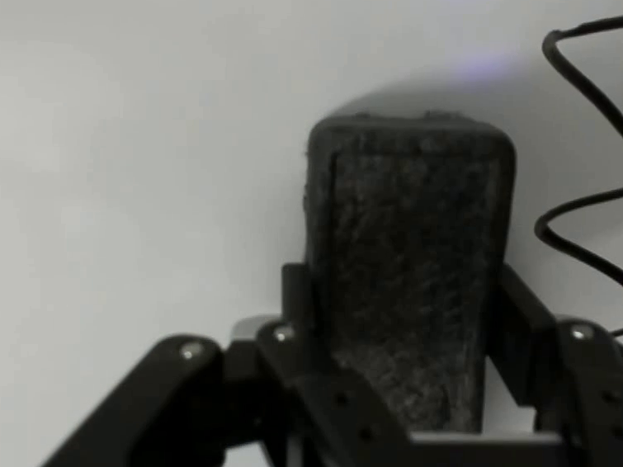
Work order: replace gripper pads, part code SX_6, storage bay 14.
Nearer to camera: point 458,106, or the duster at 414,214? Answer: the duster at 414,214
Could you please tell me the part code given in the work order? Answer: The part code is SX_6.
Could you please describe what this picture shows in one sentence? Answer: A dark, rectangular block with a rough-looking face sits between the black fingers of a gripper, in front of a pale surface.
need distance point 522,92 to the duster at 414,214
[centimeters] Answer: 7.2 cm
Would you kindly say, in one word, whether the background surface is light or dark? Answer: Light
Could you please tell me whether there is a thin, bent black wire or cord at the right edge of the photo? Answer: Yes, a thin, bent black cord is visible at the right edge.
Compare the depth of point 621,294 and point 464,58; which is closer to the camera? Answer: point 464,58
